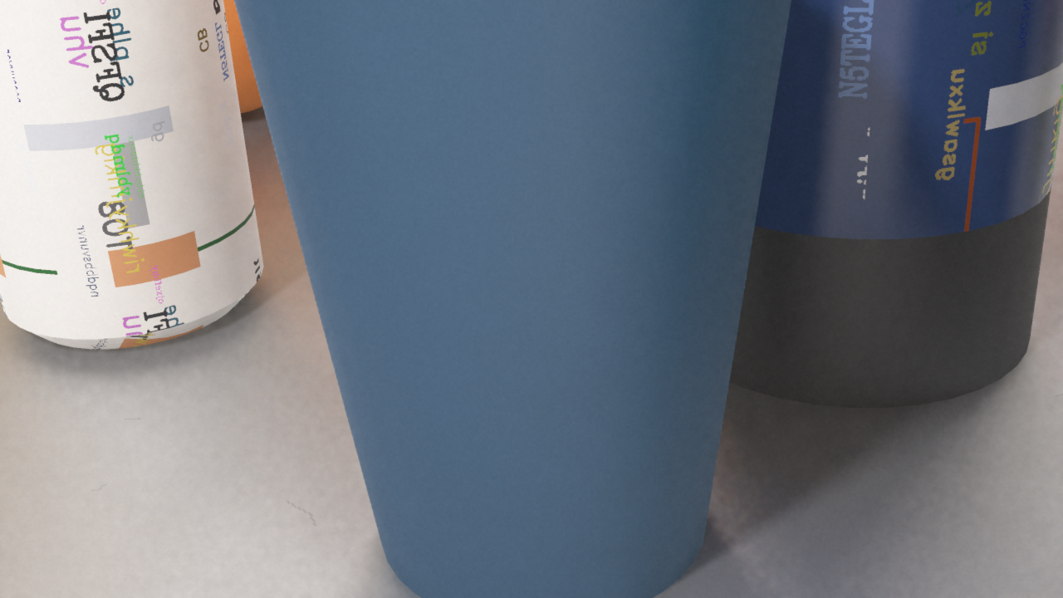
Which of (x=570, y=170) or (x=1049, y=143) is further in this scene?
(x=1049, y=143)

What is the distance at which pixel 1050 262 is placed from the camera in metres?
0.341

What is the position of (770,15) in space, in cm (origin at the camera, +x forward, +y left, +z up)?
(18.2, -3.4, 4.0)

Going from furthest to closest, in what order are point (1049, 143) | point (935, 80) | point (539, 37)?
point (1049, 143) > point (935, 80) > point (539, 37)

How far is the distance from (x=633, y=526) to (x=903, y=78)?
0.103 m

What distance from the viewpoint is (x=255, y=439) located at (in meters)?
0.280

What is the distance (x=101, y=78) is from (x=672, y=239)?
0.159 m

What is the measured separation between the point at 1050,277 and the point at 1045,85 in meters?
0.087

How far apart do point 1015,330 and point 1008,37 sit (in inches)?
2.78

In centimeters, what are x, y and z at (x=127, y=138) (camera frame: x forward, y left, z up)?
(29.5, 9.3, 3.7)

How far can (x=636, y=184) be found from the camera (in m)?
0.178

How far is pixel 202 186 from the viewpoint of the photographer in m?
0.311

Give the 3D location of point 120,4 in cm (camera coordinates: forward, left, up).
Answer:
(28.3, 9.1, 6.5)

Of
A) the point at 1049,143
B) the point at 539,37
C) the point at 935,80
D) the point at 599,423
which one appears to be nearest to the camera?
the point at 539,37

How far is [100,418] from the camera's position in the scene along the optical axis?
29.1 cm

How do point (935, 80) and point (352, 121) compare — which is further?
point (935, 80)

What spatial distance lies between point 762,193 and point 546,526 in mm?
95

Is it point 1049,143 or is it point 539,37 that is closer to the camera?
point 539,37

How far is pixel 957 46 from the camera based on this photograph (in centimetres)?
24.5

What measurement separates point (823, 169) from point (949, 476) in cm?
6.6

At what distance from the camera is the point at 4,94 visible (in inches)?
11.33

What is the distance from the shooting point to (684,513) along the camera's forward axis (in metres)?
0.222

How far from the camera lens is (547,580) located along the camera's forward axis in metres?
0.215
